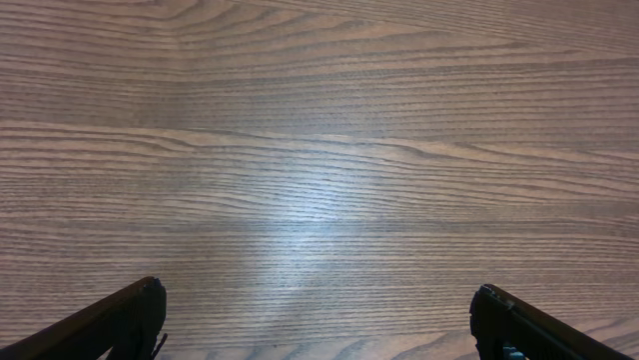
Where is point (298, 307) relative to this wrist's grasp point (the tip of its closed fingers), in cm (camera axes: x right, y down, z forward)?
(-1.6, 6.1, 14.7)

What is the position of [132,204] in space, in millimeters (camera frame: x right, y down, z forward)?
(-136, 17, 233)

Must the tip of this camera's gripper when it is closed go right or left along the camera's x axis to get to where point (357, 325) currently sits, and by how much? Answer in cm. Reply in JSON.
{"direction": "right", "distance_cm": 2.9}

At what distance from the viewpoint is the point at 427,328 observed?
0.851ft

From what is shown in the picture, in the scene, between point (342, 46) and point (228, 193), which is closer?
point (228, 193)

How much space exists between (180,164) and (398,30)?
238 millimetres

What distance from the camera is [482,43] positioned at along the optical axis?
33.4cm

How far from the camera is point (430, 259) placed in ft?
0.893

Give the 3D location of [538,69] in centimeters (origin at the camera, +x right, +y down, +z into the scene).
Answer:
(23.3, -11.9, 34.4)

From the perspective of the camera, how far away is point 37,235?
0.711ft

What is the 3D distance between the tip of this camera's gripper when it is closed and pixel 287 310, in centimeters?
15.9

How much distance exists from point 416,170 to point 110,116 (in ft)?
0.823

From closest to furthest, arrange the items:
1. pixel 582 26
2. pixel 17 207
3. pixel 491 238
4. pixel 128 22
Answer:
pixel 17 207
pixel 128 22
pixel 491 238
pixel 582 26

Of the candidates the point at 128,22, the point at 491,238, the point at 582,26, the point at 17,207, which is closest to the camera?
the point at 17,207

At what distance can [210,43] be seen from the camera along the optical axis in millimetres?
272

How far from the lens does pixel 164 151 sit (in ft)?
0.806

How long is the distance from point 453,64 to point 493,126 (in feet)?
0.239

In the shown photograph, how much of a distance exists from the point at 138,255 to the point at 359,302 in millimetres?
167

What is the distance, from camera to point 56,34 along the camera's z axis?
24.7 cm

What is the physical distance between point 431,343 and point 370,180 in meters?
0.139

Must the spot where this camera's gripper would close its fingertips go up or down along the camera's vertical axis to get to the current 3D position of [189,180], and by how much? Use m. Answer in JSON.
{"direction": "up", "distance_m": 0.034}

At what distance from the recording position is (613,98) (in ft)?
1.175

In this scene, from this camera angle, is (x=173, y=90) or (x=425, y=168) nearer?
(x=173, y=90)

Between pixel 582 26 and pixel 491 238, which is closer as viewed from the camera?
pixel 491 238

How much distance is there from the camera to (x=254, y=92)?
271 millimetres

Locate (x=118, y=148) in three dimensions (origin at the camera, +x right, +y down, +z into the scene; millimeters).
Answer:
(-150, -24, 239)

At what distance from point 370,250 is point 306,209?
0.062 m
